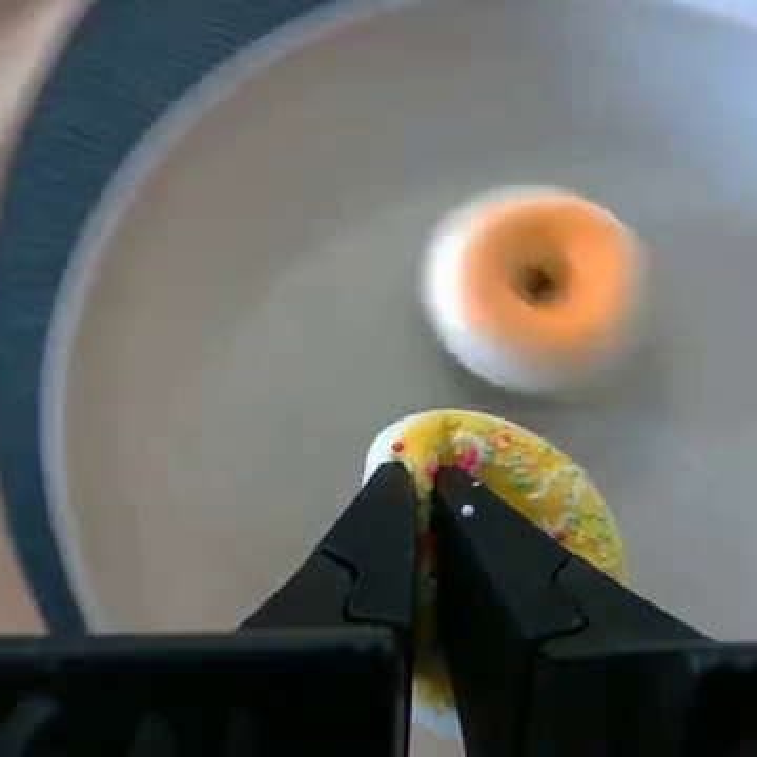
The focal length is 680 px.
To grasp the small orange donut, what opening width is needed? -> About 1.6 inches
